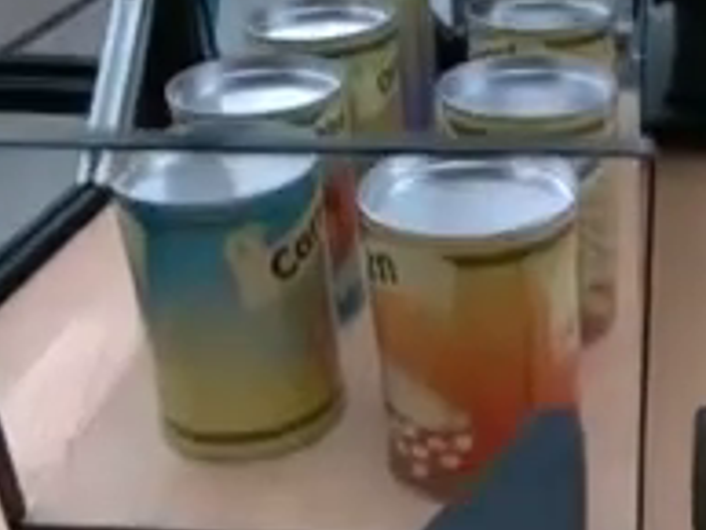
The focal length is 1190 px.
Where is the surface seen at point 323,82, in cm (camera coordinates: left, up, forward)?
(0.9, 7.0, 46.2)

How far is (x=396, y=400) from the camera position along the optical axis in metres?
0.375

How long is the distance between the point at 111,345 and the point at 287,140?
0.220 meters

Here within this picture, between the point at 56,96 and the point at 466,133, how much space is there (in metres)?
0.524

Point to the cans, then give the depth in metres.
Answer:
(477, 308), 0.342 metres

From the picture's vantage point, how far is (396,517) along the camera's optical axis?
0.378 metres

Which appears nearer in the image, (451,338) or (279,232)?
(451,338)

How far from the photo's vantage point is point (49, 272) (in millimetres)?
652

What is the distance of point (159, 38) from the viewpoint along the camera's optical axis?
80.5 cm

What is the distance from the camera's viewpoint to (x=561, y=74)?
1.476 ft

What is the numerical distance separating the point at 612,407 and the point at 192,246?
0.517 ft

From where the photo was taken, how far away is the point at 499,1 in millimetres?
534

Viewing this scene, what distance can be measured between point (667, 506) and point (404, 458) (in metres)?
0.117

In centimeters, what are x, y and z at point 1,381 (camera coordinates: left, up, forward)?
(15.3, -5.3, 56.1)

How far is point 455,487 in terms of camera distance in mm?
376

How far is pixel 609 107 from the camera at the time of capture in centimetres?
41.9

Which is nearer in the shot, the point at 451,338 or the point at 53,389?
the point at 451,338
